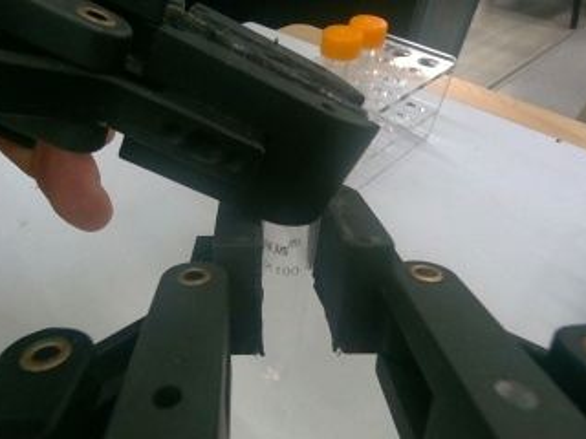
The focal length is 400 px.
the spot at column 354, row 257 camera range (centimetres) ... 7.8
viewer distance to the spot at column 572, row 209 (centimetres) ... 31.3
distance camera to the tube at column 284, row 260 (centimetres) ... 9.7
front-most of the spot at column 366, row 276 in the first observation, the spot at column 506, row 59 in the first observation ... spot at column 366, row 276 in the first observation
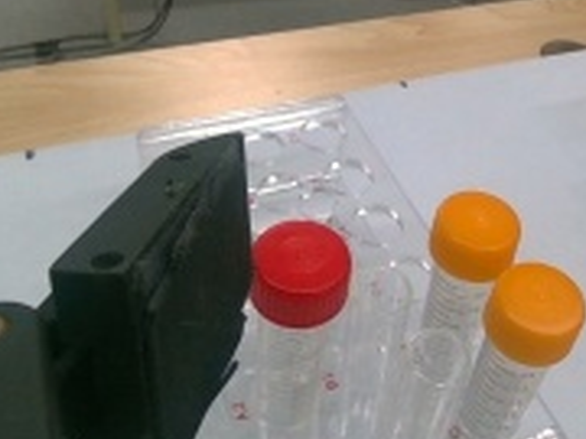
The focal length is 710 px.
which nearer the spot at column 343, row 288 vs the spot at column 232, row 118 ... spot at column 343, row 288
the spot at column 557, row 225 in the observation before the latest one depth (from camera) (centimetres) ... 29.8
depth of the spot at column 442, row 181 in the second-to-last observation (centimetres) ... 32.3
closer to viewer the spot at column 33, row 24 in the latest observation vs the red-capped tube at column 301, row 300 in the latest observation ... red-capped tube at column 301, row 300 in the latest observation
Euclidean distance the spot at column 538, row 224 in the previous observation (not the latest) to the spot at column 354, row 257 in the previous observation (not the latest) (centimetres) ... 27.3
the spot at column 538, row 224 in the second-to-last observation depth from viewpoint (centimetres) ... 29.8
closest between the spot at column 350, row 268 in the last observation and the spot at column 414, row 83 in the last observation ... spot at column 350, row 268 in the last observation
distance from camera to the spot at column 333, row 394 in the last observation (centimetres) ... 19.0
